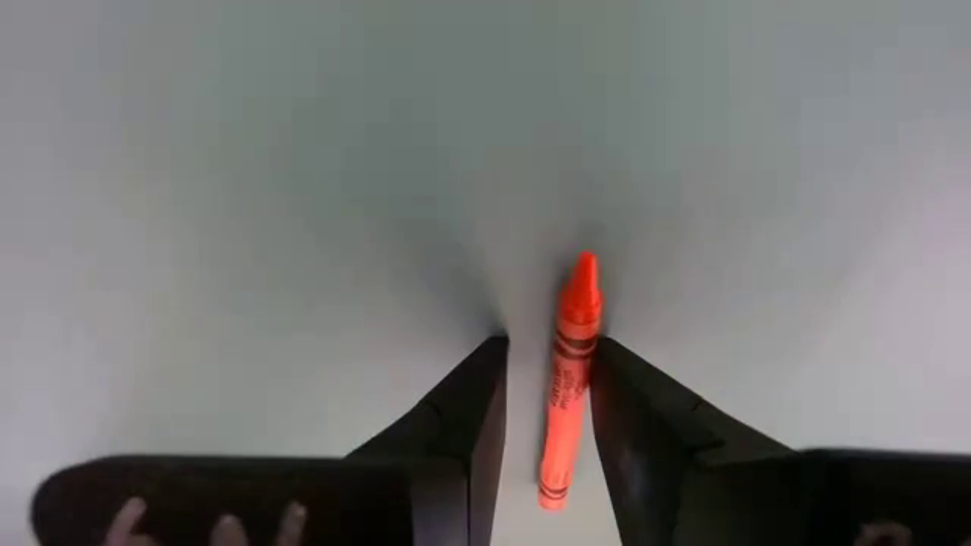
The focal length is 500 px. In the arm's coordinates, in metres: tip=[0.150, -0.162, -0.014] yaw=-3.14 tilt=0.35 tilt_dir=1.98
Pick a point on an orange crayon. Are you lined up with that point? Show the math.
Orange crayon: pixel (565, 396)
Spot straight below the gripper: (539, 358)
Gap right in the image ≈ 0.005 m
Gap up in the image ≈ -0.004 m
Image right, in the arm's axes = (cos(yaw), sin(yaw)) = (cos(-3.14), sin(-3.14)) = (-1.000, -0.002)
Image up, in the arm's axes = (-sin(yaw), cos(yaw)) = (0.002, -1.000)
Move = gap right · image right + gap up · image up = 0.005 · (-1.000, -0.002) + (-0.004) · (0.002, -1.000) = (-0.005, 0.004) m
Target = tip + move = (0.150, -0.162) + (-0.005, 0.004) = (0.145, -0.158) m
Distance to move = √((-0.005)² + 0.004²) = 0.006 m
Lined up (within 0.02 m)? 0.006 < 0.02, so yes
